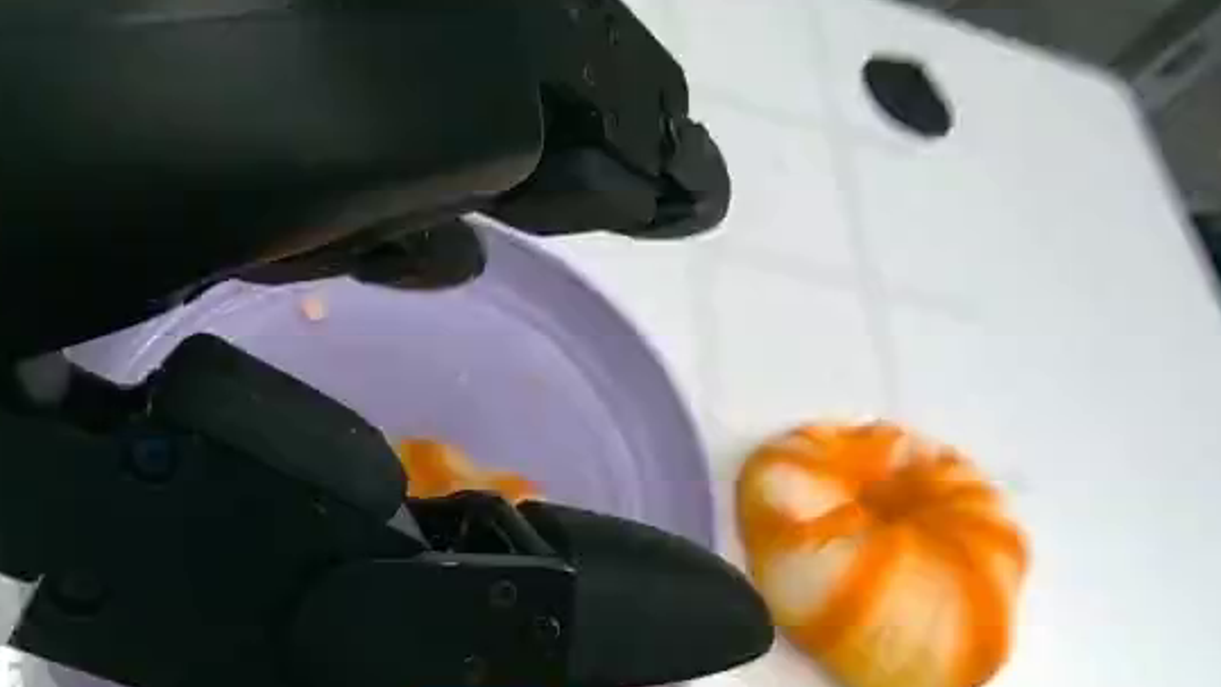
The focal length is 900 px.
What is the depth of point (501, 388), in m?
0.299
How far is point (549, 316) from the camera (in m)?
0.308
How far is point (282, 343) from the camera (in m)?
0.280
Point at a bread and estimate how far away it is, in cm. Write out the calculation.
Location: (886, 556)
Endpoints: (746, 564), (1029, 564)
Span in pixels = 1029 - 746 = 283 px
True span ≈ 9.5 cm
Distance from the camera = focal length * true span / span in pixels = 900 * 9.5 / 283 = 30.2 cm
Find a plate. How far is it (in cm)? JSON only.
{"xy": [662, 434], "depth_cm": 29.6}
